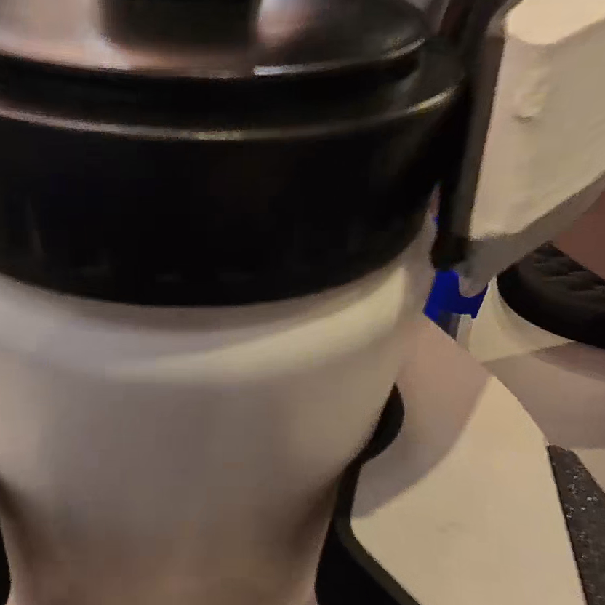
The surface at (206, 78) lies at a distance from the surface at (425, 163) of about 25 mm.
Seen from the camera, the surface at (129, 297) lies at a depth of 53 mm.
The range from the camera to the surface at (432, 169) is 65 mm.
Measured from the camera, the surface at (425, 163) is 63 mm away.
